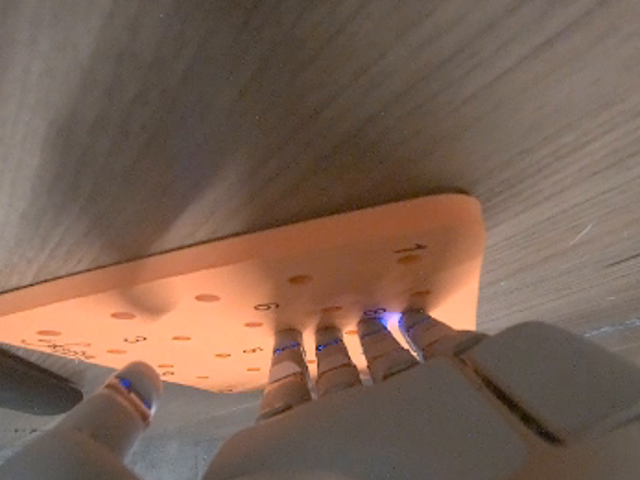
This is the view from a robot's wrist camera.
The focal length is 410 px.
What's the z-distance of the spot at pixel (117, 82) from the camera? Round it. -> In camera coordinates, the spot at pixel (117, 82) has a depth of 7 cm.
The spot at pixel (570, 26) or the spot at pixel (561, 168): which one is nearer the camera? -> Depth-wise, of the spot at pixel (570, 26) and the spot at pixel (561, 168), the nearer is the spot at pixel (570, 26).
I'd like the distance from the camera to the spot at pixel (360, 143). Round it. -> The spot at pixel (360, 143) is at a depth of 8 cm.
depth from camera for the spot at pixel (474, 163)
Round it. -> The spot at pixel (474, 163) sits 9 cm from the camera.
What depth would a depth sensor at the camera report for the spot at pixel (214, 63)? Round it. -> The estimated depth of the spot at pixel (214, 63) from the camera is 7 cm.
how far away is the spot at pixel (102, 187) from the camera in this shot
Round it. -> The depth of the spot at pixel (102, 187) is 9 cm.
